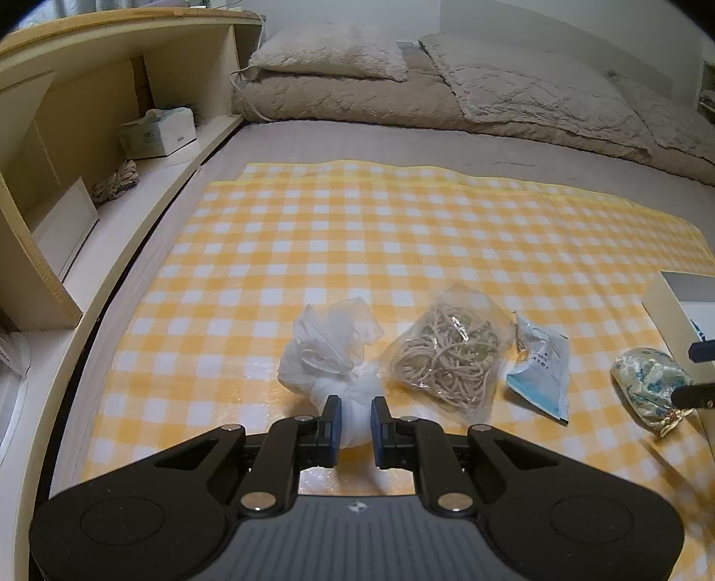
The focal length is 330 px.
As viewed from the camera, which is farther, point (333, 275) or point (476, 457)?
point (333, 275)

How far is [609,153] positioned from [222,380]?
3.555 feet

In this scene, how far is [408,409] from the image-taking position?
0.736ft

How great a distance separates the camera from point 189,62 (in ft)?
1.747

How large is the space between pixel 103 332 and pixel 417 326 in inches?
11.28

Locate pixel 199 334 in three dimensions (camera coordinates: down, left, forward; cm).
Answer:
(0.7, 13.0, 25.5)

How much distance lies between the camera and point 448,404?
8.73 inches

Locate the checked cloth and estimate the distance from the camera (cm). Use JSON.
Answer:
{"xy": [402, 233], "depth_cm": 37.2}

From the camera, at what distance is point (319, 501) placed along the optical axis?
61 millimetres

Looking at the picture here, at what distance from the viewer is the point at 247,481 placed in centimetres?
6.7

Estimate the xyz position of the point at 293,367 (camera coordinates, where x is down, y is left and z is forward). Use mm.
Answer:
(21, 33, 168)

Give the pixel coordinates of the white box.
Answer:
[679,303]

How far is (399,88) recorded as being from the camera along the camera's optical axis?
635 mm

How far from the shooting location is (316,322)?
0.170m

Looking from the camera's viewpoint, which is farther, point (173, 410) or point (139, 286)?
point (139, 286)

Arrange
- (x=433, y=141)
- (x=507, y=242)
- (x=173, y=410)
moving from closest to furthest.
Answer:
(x=173, y=410) < (x=507, y=242) < (x=433, y=141)

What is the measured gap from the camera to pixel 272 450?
82 mm

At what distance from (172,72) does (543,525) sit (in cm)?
96.2

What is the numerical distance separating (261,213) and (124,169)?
280 millimetres
